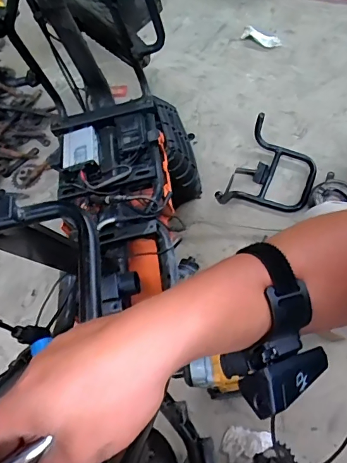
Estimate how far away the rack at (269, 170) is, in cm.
98.9
